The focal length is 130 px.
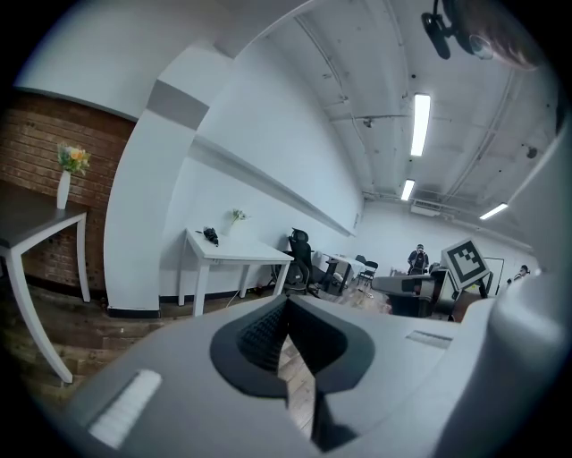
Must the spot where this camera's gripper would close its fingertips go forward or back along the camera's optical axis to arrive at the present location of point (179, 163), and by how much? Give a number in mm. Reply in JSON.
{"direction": "forward", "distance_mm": 597}

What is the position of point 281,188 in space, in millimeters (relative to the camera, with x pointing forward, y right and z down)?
(1702, -57, -521)

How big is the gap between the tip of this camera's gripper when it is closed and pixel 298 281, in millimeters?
1545

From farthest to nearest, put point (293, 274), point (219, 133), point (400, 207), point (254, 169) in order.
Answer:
point (400, 207)
point (293, 274)
point (254, 169)
point (219, 133)

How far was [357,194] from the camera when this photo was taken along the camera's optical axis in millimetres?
4012

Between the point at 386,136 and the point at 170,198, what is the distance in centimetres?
354.5

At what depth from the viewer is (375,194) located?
430.3cm

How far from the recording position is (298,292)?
1470mm

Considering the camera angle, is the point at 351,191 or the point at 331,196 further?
the point at 351,191

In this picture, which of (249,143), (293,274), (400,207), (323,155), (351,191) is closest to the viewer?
(249,143)

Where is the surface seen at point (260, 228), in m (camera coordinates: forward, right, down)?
(1.595, -0.310, 0.001)

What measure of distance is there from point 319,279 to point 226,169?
1797 mm

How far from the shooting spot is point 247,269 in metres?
1.556

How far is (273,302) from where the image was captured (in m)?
0.094

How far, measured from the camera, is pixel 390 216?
433.6cm

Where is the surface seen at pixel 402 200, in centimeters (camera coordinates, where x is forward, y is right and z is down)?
(407.6, 434.4, -103.6)

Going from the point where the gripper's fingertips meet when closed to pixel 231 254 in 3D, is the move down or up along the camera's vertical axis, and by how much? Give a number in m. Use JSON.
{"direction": "down", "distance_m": 0.104}

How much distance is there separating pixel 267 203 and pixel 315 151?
3.671ft

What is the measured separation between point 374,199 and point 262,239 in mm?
5049

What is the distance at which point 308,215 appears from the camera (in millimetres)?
2316

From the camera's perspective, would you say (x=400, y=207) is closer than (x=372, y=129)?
No

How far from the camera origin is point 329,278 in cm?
201.0

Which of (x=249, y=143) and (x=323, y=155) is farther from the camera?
(x=323, y=155)

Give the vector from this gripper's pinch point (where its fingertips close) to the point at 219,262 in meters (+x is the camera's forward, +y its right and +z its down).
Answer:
(0.605, -0.391, 0.142)

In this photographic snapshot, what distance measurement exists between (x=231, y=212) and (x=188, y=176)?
0.517 metres

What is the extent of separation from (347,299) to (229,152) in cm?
306.2

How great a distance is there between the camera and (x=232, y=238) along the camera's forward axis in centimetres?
120.9
